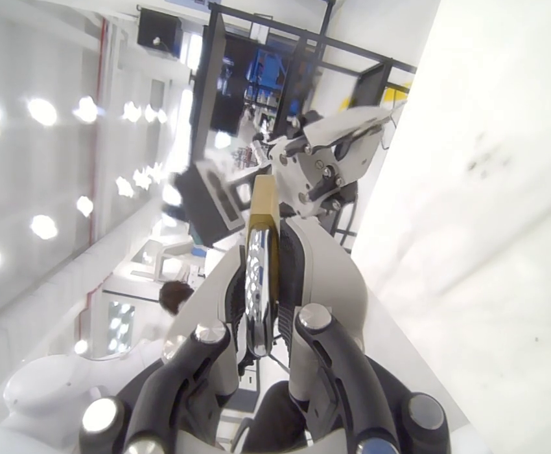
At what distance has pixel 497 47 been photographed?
1.156ft

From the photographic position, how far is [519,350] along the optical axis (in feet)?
0.789

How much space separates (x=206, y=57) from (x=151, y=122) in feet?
16.736

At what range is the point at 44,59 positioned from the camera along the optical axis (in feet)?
12.494

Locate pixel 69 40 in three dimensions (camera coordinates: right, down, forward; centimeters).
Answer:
(-273.0, -248.7, 413.5)

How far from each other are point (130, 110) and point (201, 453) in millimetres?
6440

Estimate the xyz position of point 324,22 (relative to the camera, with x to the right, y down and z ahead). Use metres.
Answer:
(0.696, -2.908, 4.568)

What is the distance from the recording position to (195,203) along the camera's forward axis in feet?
0.813

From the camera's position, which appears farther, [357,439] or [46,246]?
[46,246]

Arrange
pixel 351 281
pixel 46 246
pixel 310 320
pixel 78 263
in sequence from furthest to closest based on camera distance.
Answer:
1. pixel 78 263
2. pixel 46 246
3. pixel 351 281
4. pixel 310 320

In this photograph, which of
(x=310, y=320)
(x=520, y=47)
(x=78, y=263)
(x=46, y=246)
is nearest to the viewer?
(x=310, y=320)

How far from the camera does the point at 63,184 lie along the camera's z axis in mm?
4520

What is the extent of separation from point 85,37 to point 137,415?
18.935ft

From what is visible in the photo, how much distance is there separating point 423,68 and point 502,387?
482 mm

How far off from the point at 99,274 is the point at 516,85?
5.842 meters

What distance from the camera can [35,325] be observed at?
13.173 feet

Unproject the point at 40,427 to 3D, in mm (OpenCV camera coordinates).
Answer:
(-328, 278, 393)

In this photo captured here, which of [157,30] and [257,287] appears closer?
[257,287]

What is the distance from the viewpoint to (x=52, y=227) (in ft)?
14.503

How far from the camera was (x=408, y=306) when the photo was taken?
0.404 m

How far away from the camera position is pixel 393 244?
47.8 centimetres

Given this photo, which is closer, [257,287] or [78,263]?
[257,287]

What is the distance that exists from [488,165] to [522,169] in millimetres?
46
